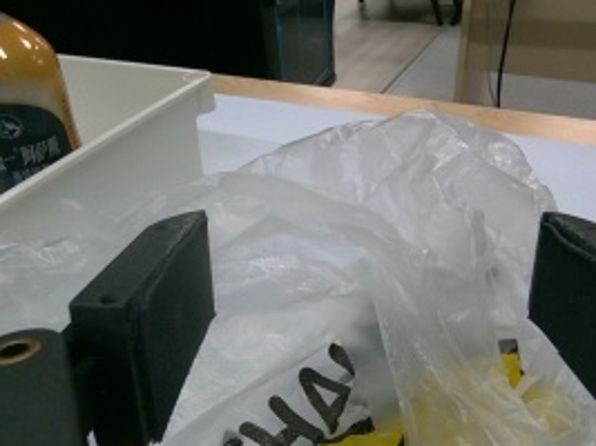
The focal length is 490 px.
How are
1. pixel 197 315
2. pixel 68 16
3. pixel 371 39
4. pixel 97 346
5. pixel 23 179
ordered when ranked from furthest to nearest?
pixel 371 39 > pixel 68 16 > pixel 23 179 > pixel 197 315 > pixel 97 346

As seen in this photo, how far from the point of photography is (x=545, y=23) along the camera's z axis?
130.3 centimetres

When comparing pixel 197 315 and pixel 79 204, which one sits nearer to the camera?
pixel 197 315

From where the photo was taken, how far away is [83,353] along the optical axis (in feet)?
0.23

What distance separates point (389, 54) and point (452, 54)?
0.34 meters

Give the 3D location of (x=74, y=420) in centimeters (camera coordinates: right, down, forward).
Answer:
(-2.4, 2.1, 5.4)

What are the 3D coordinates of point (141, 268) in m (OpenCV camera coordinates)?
(-0.023, 0.007, 0.076)

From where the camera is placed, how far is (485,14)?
1371 mm

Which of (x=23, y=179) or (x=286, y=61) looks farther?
(x=286, y=61)

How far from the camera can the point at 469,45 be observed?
1.44 metres

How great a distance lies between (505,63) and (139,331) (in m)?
1.57

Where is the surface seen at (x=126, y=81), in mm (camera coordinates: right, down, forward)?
(-126, -105, 375)

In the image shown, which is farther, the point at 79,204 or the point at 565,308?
the point at 79,204

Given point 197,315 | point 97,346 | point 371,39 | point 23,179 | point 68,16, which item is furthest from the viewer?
point 371,39

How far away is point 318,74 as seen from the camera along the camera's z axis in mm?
2075

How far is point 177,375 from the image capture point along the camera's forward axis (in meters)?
0.08

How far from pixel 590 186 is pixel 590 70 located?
1.23 meters

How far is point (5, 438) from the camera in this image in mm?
52

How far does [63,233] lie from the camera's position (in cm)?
26.1

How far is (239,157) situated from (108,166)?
14.4 cm

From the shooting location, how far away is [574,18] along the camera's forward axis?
1259mm

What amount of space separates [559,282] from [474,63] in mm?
1554

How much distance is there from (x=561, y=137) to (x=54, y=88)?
1.312 feet
